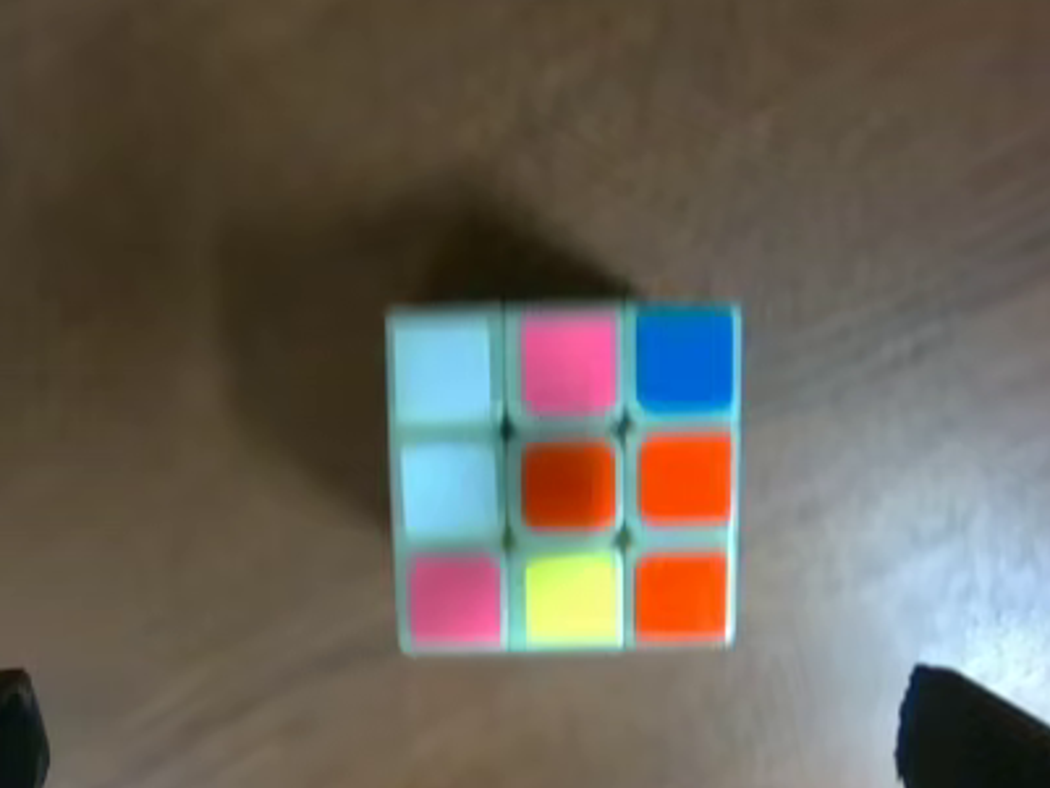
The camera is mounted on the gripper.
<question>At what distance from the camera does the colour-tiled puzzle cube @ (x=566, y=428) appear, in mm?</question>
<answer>135 millimeters.</answer>
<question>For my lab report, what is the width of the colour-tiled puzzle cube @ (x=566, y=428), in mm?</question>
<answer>55 millimeters.</answer>
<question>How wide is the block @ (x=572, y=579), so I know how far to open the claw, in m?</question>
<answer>0.015 meters.</answer>
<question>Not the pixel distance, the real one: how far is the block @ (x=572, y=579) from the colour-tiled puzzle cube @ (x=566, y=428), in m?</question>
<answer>0.025 meters.</answer>
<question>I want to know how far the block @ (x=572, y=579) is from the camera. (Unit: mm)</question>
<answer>138 millimeters.</answer>
